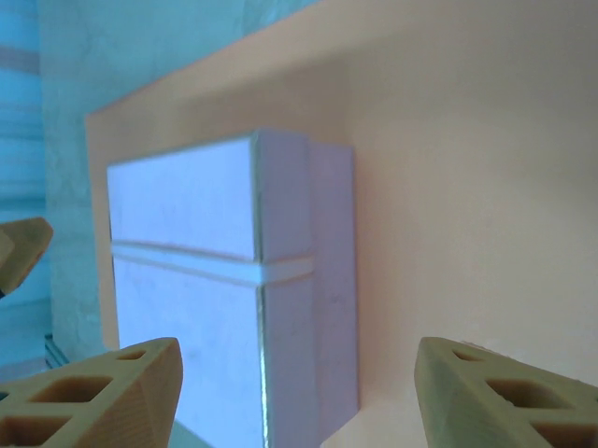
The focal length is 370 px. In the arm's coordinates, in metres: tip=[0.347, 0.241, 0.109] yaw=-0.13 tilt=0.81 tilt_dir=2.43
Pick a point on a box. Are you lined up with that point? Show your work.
Box: pixel (187, 280)
Spot straight below the gripper: (442, 288)
Error right in the picture ~ -0.100 m
Error up in the picture ~ 0.000 m
Picture right, in the arm's axes = (cos(yaw), sin(yaw)) = (cos(-0.13), sin(-0.13)) = (0.992, -0.130)
Picture up, in the arm's axes = (-sin(yaw), cos(yaw)) = (0.130, 0.992)
Move = error right * picture right + error up * picture up = -0.100 * (0.992, -0.130) + 0.000 * (0.130, 0.992) = (-0.099, 0.013) m
Goal = tip + move = (0.347, 0.241) + (-0.099, 0.013) = (0.248, 0.254) m
Length of the move = sqrt((-0.099)**2 + 0.013**2) = 0.100 m
Lined up (within 0.02 m)? 0.100 >= 0.02, so no
